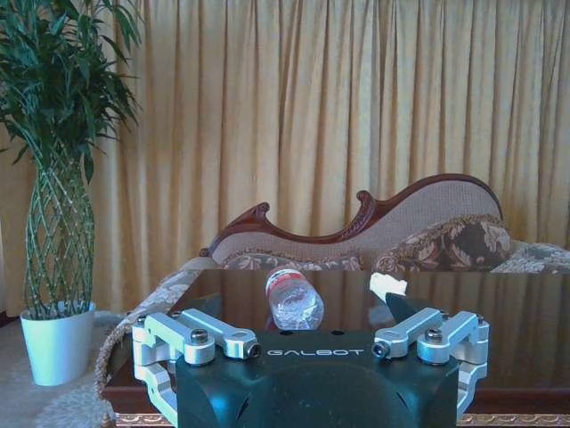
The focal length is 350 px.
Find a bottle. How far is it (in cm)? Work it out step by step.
Position in the image: (294, 298)
Endpoints: (268, 299), (321, 299)
Size in pixels = 321 - 268 = 53 px
Actual size ~ 7.0 cm
Depth = focal length * actual size / size in pixels = 350 * 7.0 / 53 = 46.2 cm
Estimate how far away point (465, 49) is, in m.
2.475
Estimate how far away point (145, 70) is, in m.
2.346
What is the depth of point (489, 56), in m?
2.477
